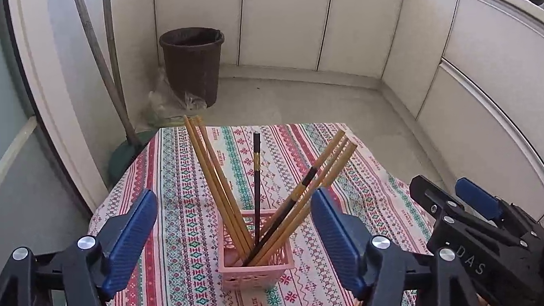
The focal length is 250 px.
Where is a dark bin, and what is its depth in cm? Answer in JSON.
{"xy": [191, 50], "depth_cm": 85.6}
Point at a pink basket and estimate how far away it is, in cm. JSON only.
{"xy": [236, 278], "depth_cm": 24.4}
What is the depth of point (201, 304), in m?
0.265
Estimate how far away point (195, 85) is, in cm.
95.5
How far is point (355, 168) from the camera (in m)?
0.459
